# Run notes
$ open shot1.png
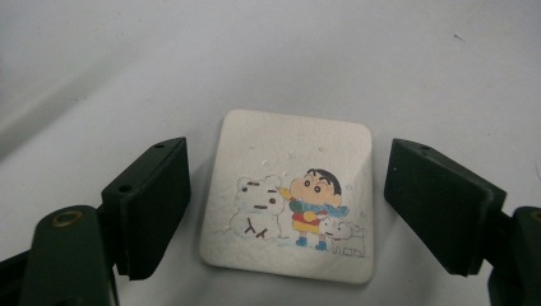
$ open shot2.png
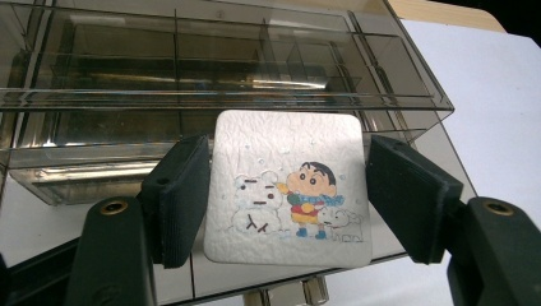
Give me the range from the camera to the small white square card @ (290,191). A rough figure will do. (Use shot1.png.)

0.10 m.

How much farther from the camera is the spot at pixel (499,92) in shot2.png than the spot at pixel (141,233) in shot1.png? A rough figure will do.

0.31 m.

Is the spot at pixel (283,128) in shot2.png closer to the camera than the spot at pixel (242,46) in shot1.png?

Yes.

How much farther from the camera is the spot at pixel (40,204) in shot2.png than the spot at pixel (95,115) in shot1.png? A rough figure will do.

0.07 m.

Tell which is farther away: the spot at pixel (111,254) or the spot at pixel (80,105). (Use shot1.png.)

The spot at pixel (80,105).

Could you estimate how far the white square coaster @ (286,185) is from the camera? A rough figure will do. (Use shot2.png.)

0.09 m.

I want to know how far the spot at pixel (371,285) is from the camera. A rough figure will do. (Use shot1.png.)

0.09 m.

